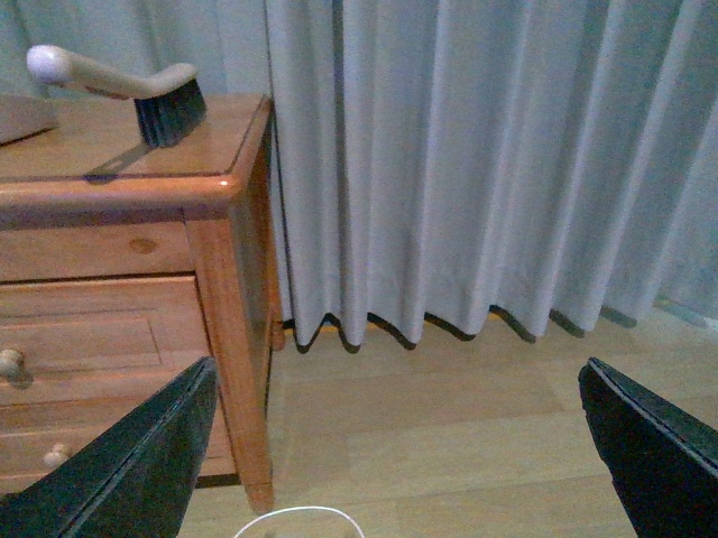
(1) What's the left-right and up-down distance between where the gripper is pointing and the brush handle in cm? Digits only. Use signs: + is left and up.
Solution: 20.9, 4.2
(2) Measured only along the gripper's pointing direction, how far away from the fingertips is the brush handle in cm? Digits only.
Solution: 24.5
